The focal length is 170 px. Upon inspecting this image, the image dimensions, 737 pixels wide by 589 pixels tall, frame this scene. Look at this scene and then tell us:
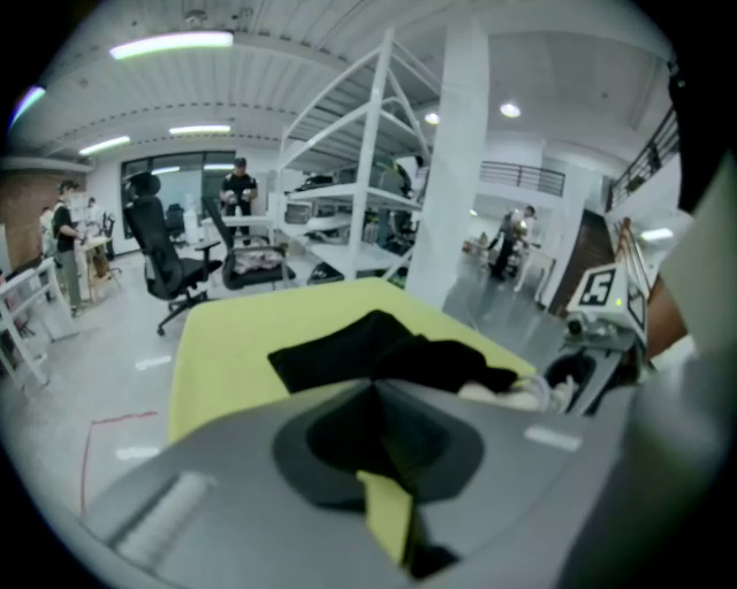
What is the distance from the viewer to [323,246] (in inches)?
50.28

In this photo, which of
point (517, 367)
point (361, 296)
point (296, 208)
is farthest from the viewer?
point (296, 208)

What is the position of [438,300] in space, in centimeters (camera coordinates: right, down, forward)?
(45.5, 3.9, 113.6)

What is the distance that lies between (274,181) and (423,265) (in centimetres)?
517.5

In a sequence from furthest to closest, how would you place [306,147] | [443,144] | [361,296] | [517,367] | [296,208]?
1. [296,208]
2. [306,147]
3. [443,144]
4. [361,296]
5. [517,367]

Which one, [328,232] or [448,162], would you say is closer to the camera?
[448,162]

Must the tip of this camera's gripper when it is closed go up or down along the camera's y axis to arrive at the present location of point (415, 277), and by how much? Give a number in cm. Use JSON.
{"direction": "up", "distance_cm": 17.0}

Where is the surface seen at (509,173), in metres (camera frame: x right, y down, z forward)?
(4.630, -4.105, 4.162)

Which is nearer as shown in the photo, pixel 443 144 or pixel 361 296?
pixel 361 296

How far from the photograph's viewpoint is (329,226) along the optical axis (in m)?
1.281

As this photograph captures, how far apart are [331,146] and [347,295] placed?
1370mm

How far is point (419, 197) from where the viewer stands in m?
1.029

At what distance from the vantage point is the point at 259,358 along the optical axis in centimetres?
25.6

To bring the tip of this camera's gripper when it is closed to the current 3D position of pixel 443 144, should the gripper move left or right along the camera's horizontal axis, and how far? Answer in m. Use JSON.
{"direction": "right", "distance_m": 0.407}

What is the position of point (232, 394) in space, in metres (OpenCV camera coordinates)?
(-0.198, 0.141, 0.187)

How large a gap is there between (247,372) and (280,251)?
3.181 ft

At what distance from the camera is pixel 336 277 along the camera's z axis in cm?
157.4

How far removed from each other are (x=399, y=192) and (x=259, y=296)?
0.986 m

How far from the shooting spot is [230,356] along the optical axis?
0.793 ft

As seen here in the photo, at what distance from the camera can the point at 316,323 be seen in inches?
14.52

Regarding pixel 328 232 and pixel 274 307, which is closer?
pixel 274 307

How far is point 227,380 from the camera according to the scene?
0.202 m

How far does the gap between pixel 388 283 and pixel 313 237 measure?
3.023 ft

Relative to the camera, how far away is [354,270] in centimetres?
89.8

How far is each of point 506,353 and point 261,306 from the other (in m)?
0.631

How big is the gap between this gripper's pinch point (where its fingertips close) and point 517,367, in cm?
43.3

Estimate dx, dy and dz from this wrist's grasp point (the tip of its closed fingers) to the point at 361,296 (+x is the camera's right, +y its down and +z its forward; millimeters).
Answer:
(-39, -50, 409)
